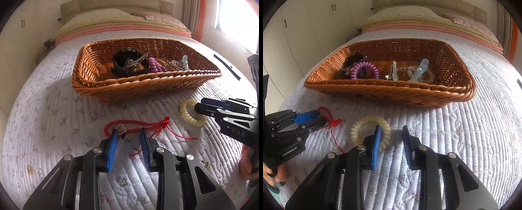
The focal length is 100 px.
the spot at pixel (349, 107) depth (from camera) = 16.5 cm
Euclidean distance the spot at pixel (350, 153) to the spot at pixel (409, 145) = 5.1 cm
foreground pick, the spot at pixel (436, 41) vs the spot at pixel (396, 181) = The spot at pixel (396, 181)
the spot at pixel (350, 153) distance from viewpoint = 6.7 cm
